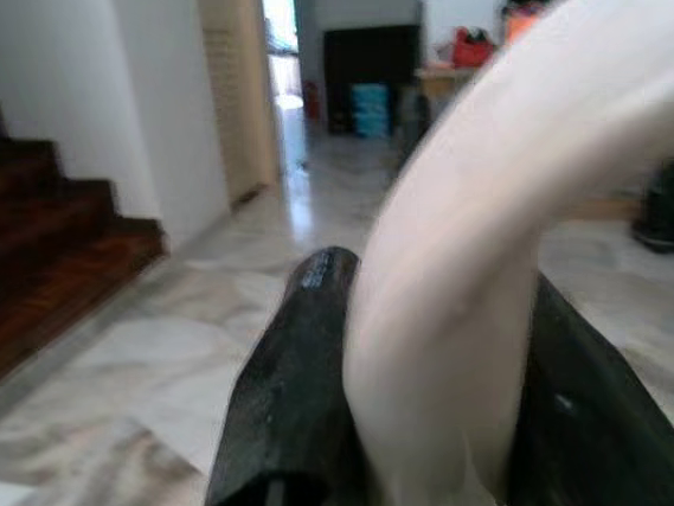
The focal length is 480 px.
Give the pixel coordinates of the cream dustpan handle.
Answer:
(473,302)

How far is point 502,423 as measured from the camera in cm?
5.9

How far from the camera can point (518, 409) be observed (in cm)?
6.0

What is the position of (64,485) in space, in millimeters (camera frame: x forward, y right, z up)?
(971, -544, -463)

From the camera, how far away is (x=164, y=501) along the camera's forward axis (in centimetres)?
92.6

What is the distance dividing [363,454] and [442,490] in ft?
0.037

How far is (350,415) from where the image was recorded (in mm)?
59

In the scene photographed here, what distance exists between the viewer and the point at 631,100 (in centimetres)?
5.0

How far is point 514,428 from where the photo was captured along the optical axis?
0.061 meters

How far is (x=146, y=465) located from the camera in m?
1.000

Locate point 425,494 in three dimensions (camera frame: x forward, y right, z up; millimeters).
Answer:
(61, 11, -30)

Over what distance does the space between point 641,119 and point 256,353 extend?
2.08 inches

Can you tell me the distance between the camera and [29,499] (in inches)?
37.40
